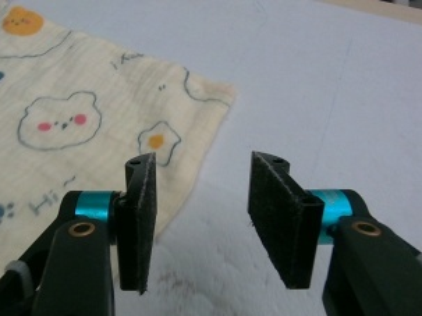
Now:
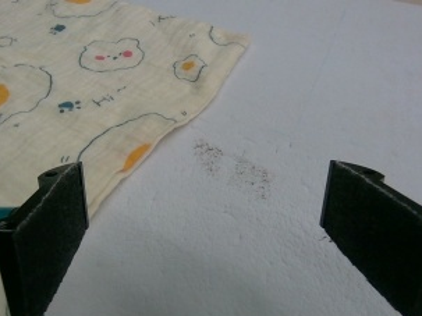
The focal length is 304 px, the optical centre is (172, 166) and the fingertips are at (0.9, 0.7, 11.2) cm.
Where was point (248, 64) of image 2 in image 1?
[233, 129]
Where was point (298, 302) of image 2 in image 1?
out of view
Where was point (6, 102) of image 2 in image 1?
out of view
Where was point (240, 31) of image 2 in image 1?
[222, 79]
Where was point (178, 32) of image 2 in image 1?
[145, 81]
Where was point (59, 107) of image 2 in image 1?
out of view
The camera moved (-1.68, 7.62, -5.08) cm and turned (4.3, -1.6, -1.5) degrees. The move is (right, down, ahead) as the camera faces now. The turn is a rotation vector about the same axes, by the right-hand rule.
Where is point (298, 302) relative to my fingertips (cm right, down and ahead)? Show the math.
In image 1: out of view, so can't triangulate
Depth: about 12.7 cm
Right of the camera = (x - centre x) * depth / focal length = (298 - 172) * 12.7 / 304 = 5.3 cm
Down from the camera = (y - centre y) * depth / focal length = (302 - 166) * 12.7 / 304 = 5.7 cm
From the fingertips = (right, down, depth) - fingertips = (5.3, 5.7, 12.7) - (0.9, 0.7, 11.2) = (4.4, 5.0, 1.5) cm
Is that point where the fingertips would close? no
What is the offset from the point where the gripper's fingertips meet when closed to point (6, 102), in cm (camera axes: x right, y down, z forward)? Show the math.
In image 1: out of view, so can't triangulate
Depth: about 21.4 cm
Right of the camera = (x - centre x) * depth / focal length = (6 - 172) * 21.4 / 304 = -11.7 cm
Down from the camera = (y - centre y) * depth / focal length = (102 - 166) * 21.4 / 304 = -4.5 cm
From the fingertips = (right, down, depth) - fingertips = (-11.7, -4.5, 21.4) - (0.9, 0.7, 11.2) = (-12.6, -5.2, 10.2) cm
Is that point where the fingertips would close? no
